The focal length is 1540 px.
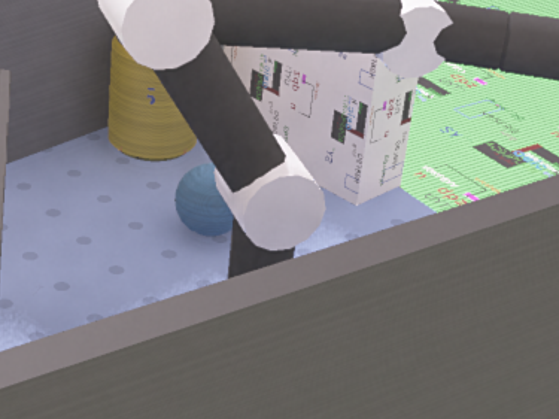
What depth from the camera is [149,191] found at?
1252 millimetres

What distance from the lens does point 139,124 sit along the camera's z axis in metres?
1.274

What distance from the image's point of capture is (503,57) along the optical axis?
1072 millimetres

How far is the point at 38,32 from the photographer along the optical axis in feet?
4.037

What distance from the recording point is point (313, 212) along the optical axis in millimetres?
958

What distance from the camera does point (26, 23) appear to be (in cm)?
121.7

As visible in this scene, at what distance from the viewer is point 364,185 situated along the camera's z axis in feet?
4.132

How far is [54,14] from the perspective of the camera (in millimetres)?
1236
